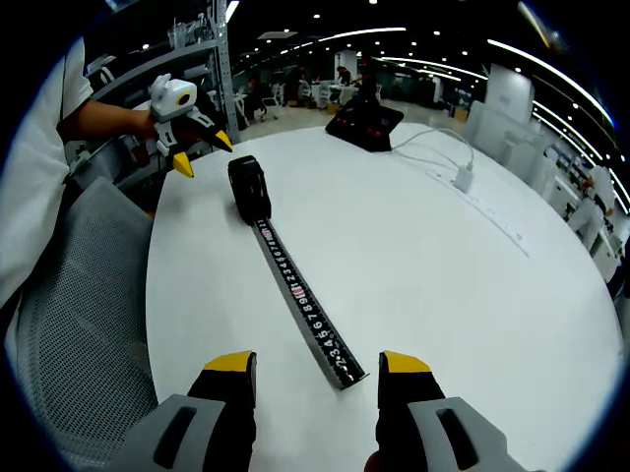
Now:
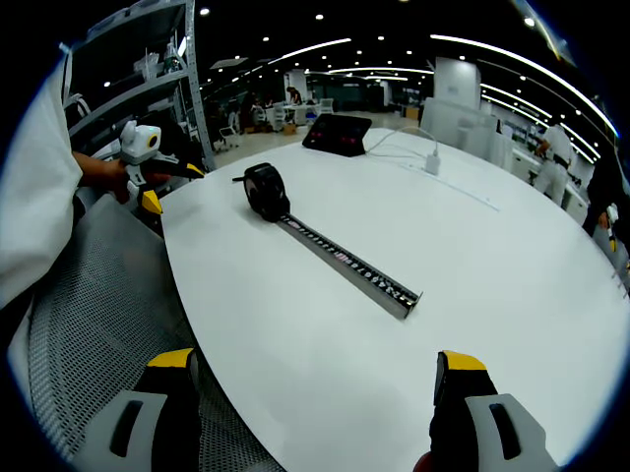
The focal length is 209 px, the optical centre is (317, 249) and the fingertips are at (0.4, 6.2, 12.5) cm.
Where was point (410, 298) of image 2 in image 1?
[355, 371]
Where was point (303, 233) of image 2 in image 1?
[271, 248]
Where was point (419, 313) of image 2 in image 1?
[362, 391]
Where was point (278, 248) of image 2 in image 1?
[243, 257]
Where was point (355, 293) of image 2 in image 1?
[300, 342]
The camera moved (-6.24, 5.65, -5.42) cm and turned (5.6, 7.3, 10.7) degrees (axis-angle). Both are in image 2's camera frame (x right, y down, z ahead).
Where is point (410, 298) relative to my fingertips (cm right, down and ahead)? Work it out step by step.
Same point in image 1: (355, 371)
Lens distortion: too large to triangulate
Depth ≈ 19.2 cm
Right of the camera ≈ 9.4 cm
Down from the camera ≈ 4.9 cm
Offset = (right, down, depth) − fingertips = (9.4, 4.9, 19.2) − (0.4, 6.2, 12.5) = (9.0, -1.3, 6.7) cm
Would closing now pinch that exact spot? no
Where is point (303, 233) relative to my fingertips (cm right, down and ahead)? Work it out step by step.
Same point in image 1: (271, 248)
Lens distortion: small
Without the rotation = (271, 248) rotated by (-5.6, -7.3, -10.7) degrees = (244, 280)
Disparity in x = 244 − 303 = -59 px
Pixels from centre = 244 − 317 = -73 px
Depth = (focal length × move right − pixels from centre × move ahead) ÷ disparity = (209 × (-6.24) − (-73) × (-5.42)) ÷ (-59) = (-1304.16 − 395.66) ÷ (-59) = -1699.82 ÷ (-59) = 28.8 cm
Right of the camera = (x − centre x) × depth ÷ focal length = (303 − 317) × 28.8 ÷ 209 = -1.9 cm
Down from the camera = (y − centre y) × depth ÷ focal length = (233 − 249) × 28.8 ÷ 209 = -2.2 cm
Offset = (right, down, depth) − fingertips = (-1.9, -2.2, 28.8) − (0.4, 6.2, 12.5) = (-2.3, -8.4, 16.3) cm
Would closing now pinch that exact spot? no
